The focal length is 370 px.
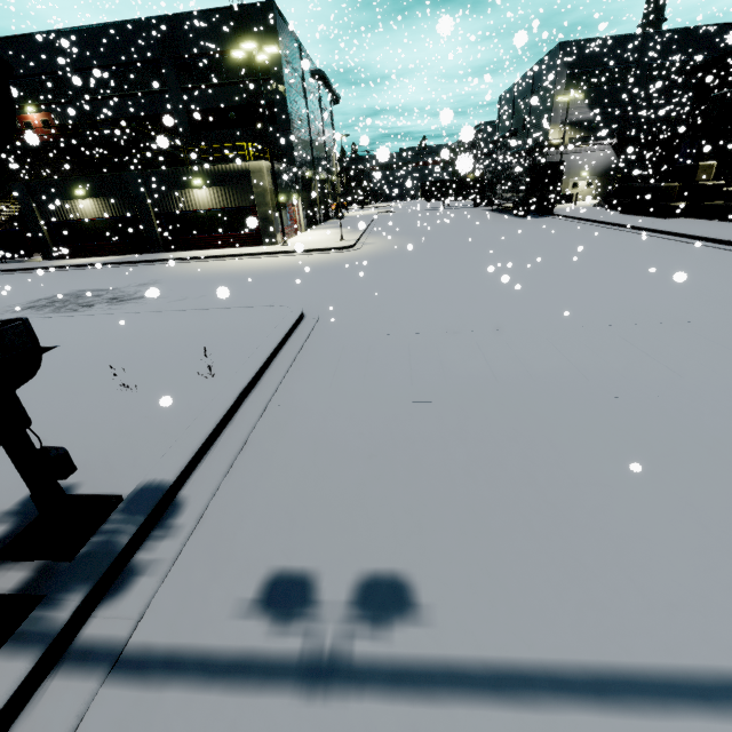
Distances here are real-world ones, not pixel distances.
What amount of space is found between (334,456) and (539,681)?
284 cm

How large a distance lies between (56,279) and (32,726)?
23.2m

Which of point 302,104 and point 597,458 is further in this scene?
point 302,104

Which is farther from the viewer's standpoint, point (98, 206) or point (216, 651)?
point (98, 206)

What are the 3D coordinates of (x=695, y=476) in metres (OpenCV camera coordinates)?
(3.52, 1.18, 3.90)

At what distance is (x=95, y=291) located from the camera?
1570cm

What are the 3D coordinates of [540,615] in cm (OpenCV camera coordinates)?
(132, 189, 276)

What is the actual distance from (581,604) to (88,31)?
41.5 meters

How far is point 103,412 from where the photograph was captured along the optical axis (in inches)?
218

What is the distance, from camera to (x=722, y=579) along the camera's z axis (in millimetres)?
2914

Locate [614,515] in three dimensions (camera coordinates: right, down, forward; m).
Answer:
(2.40, 1.44, 3.53)

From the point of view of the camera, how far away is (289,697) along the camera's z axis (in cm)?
242

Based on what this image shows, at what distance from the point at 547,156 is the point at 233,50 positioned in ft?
118

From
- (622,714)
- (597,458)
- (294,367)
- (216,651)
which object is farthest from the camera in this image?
(294,367)

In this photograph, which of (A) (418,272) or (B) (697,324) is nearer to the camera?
(B) (697,324)

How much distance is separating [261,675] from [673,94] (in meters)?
57.4

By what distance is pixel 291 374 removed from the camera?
686 cm

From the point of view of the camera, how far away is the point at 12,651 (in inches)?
99.7

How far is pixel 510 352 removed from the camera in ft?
23.0

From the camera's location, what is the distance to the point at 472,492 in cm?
391

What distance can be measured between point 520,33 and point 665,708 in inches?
249

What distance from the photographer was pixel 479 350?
23.7 ft

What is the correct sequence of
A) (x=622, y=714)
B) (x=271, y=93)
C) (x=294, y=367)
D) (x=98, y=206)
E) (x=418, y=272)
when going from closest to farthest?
(x=622, y=714), (x=294, y=367), (x=418, y=272), (x=98, y=206), (x=271, y=93)
